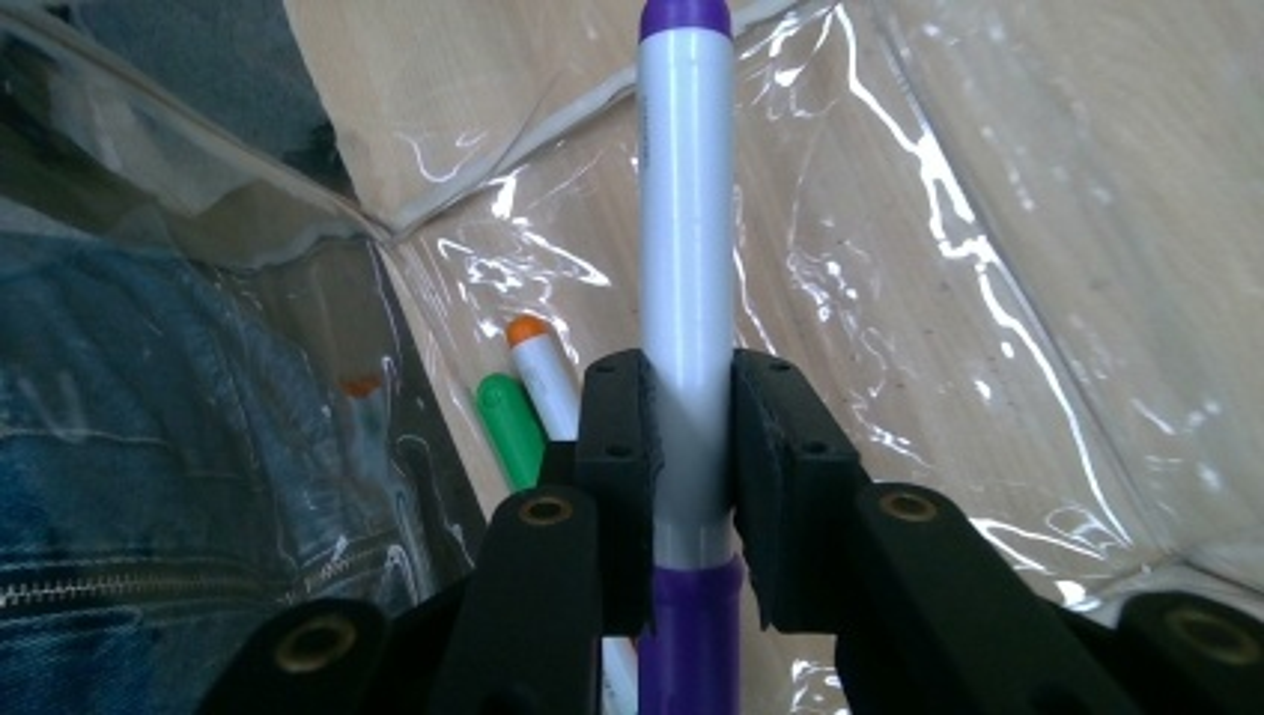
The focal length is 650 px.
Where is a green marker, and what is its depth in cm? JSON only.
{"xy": [508, 412], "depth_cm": 23.0}
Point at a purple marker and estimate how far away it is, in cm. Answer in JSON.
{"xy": [687, 37], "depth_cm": 10.7}
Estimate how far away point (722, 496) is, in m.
0.11
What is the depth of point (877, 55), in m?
0.23
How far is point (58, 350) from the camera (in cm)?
23.9
